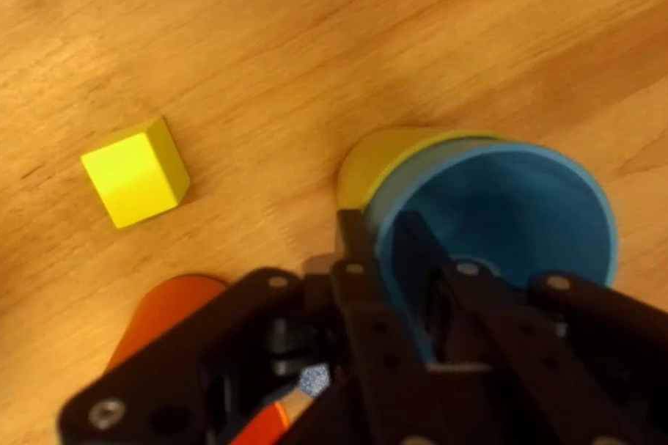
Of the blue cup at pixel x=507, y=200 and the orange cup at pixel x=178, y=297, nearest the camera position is the blue cup.
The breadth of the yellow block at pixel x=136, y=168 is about 3.8 cm.
